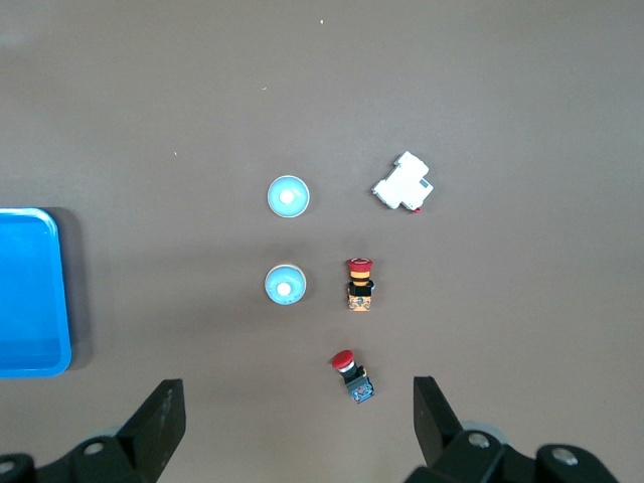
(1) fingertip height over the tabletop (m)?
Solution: 0.449 m
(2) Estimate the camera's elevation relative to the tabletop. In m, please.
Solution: 0.604 m
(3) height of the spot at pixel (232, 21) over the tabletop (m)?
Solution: 0.000 m
